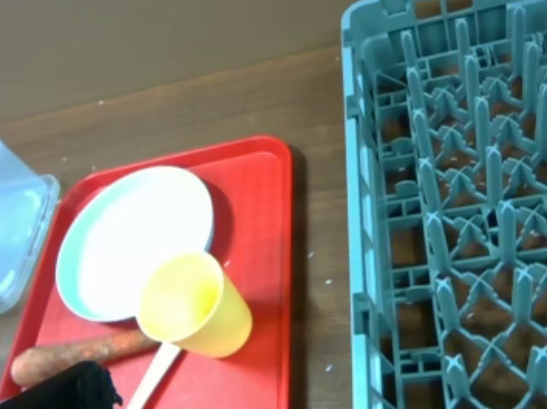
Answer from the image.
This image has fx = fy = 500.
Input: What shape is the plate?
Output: The plate is round.
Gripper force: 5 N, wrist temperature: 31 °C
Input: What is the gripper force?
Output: The gripper force is 5 N.
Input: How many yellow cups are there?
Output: There is one yellow cup.
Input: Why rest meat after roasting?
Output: Resting lets the juices settle back into the meat so it stays moist.
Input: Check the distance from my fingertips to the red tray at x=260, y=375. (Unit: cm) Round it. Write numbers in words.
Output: Thirty-six centimetres.
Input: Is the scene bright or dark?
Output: Bright
